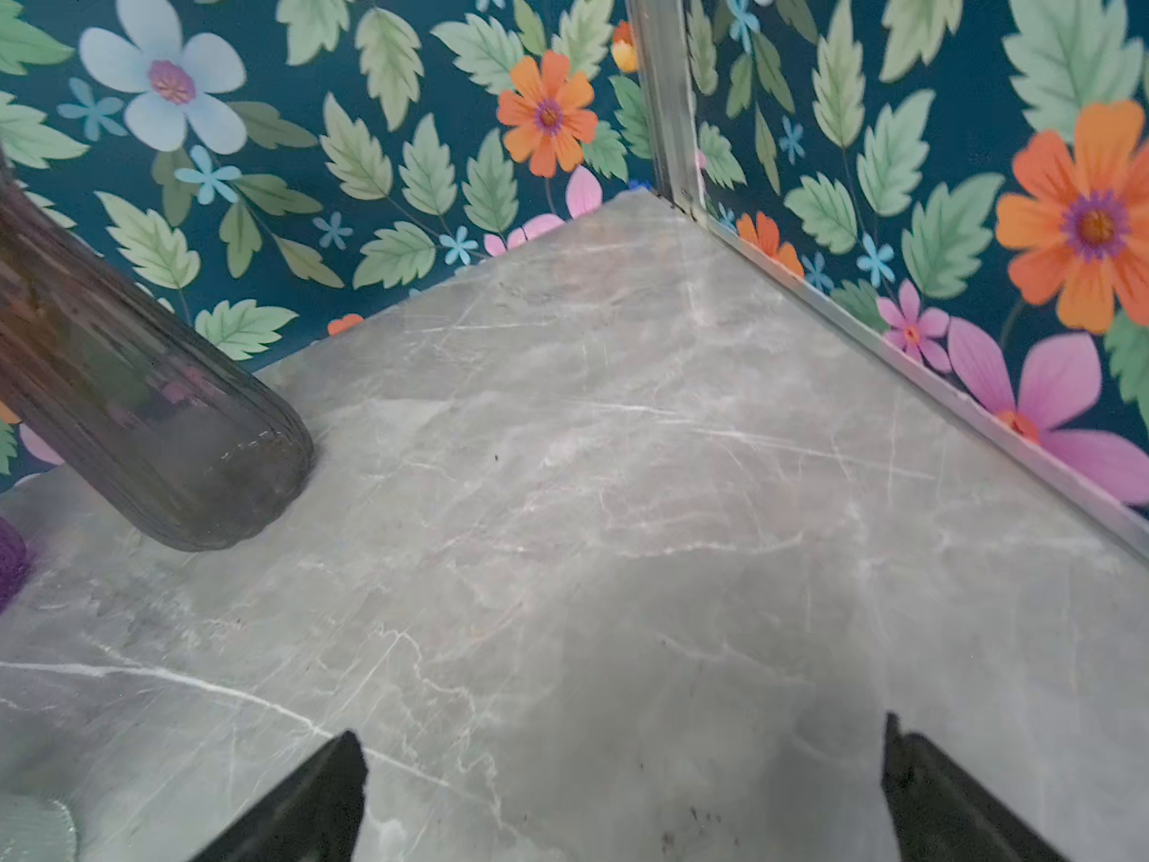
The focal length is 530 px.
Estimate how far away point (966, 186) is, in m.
0.272
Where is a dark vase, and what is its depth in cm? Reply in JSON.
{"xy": [163, 423], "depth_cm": 27.7}
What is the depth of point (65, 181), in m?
0.375
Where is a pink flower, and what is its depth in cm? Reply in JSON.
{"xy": [916, 330], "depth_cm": 34.6}
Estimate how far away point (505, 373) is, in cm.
37.1
